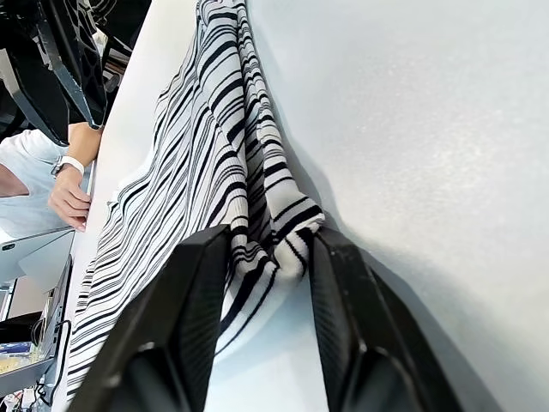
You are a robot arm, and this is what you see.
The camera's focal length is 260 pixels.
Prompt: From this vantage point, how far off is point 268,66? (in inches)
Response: 6in

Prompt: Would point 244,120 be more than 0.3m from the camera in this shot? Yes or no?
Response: no

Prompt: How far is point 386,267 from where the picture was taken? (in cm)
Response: 8cm

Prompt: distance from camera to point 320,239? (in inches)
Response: 3in

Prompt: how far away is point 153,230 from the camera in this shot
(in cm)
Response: 22cm

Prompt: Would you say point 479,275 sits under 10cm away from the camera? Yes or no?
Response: yes

